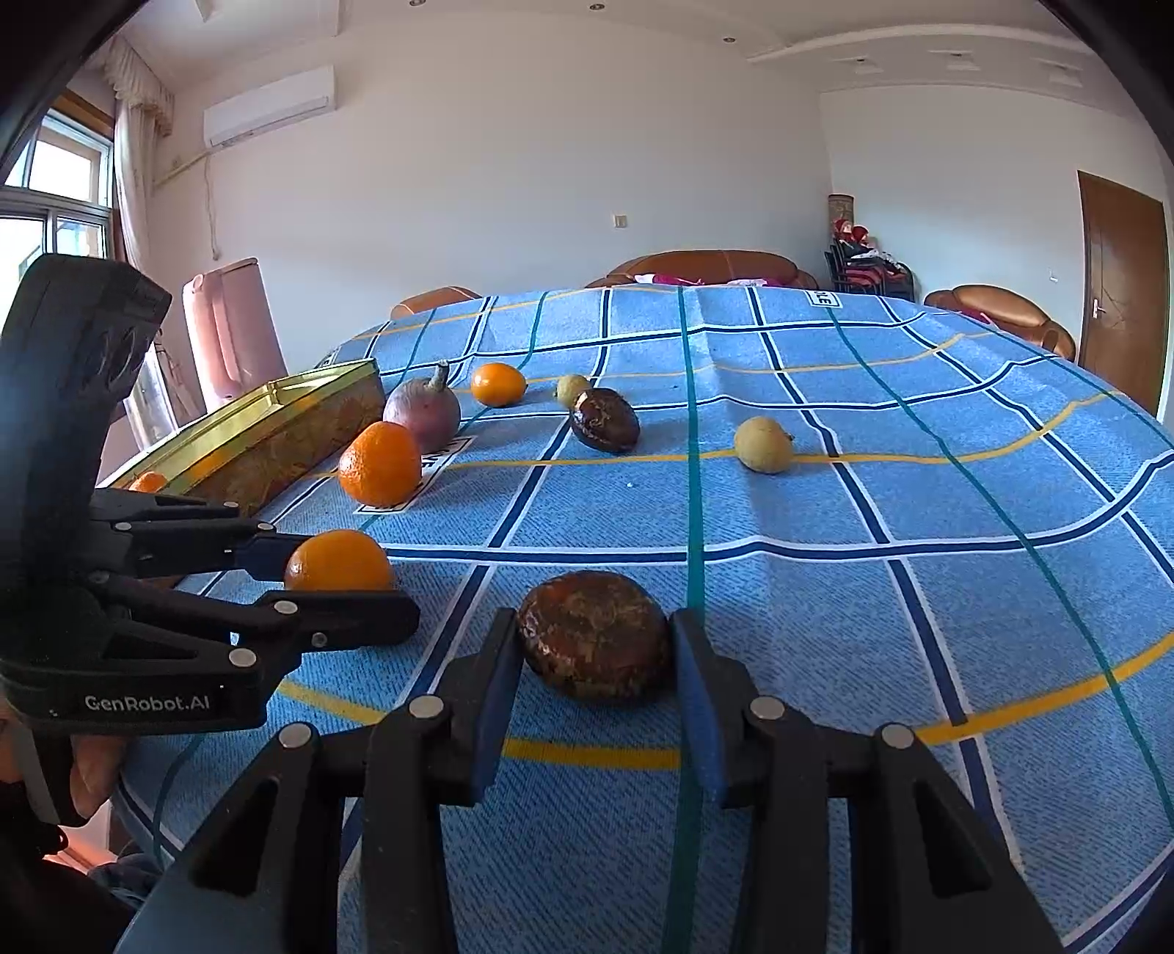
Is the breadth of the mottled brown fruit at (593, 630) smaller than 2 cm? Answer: No.
